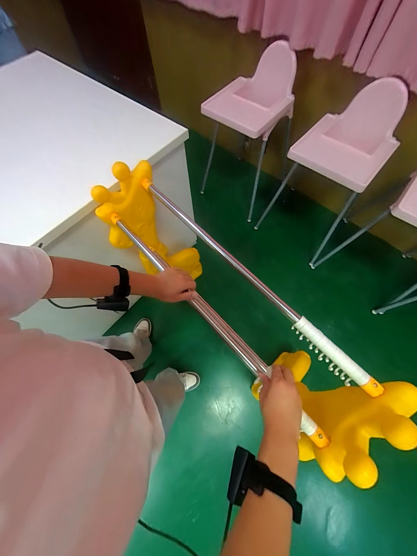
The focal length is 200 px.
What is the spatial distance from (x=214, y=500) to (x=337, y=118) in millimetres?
2227

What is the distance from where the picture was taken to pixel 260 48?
134.1 centimetres

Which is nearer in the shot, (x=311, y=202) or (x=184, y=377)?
(x=184, y=377)

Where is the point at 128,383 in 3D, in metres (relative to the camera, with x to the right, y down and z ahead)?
(-0.159, 0.209, 0.402)

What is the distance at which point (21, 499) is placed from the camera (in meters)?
0.16

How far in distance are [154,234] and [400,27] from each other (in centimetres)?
150.2

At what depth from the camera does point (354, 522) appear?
140.1 cm

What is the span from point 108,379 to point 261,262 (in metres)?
1.84

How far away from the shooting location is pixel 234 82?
1376mm

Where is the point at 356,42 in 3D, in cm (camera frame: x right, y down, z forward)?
(76.6, -121.5, 104.3)

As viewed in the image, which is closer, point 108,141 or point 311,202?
point 108,141

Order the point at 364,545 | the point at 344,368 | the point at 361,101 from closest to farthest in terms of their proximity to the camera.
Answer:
1. the point at 344,368
2. the point at 361,101
3. the point at 364,545

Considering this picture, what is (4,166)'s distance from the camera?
1329 mm

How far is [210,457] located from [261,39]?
8.395 ft

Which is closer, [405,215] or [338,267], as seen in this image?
[405,215]

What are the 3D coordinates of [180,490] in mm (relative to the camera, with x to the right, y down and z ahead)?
(-147, 1128, 1072)

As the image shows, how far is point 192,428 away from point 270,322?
2.808 ft

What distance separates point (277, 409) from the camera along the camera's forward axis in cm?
36.0

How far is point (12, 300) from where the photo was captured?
10.95 inches

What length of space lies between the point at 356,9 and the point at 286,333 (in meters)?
1.73

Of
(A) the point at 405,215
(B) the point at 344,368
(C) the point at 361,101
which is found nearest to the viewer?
(B) the point at 344,368

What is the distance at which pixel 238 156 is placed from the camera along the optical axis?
1988 mm

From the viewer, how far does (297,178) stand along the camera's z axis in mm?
1675
